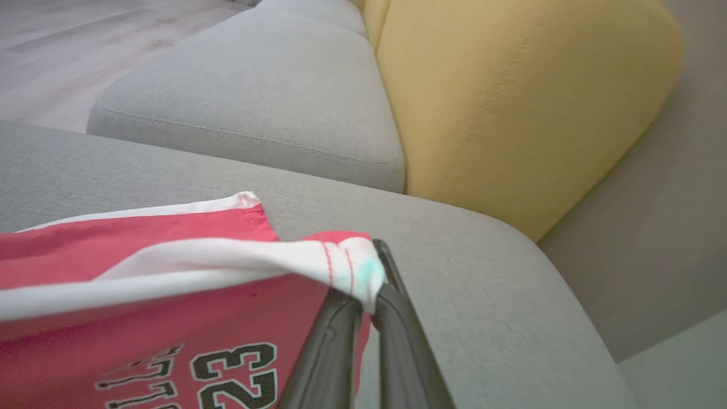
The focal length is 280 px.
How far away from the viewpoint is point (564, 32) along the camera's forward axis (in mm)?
337

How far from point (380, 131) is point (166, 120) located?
37.2 cm

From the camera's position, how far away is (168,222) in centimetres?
23.1

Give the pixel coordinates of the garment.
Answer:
(142,318)

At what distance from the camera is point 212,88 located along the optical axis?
48.8cm

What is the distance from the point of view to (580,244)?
1.728 feet

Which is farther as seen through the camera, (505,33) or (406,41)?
(406,41)

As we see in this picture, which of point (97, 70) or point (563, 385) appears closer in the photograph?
point (563, 385)

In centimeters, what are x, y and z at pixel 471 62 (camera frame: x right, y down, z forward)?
(16.5, -25.3, 42.3)

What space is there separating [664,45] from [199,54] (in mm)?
801

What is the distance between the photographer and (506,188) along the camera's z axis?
48.5 cm

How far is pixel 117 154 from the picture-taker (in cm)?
28.8

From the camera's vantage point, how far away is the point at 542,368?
0.240 m

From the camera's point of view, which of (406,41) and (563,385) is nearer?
(563,385)

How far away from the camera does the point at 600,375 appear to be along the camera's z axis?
25.8 cm

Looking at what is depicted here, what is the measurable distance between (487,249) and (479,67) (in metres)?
0.271

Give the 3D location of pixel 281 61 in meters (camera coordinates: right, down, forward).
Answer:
(-0.195, -0.398, 0.663)

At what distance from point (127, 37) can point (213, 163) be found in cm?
192.8
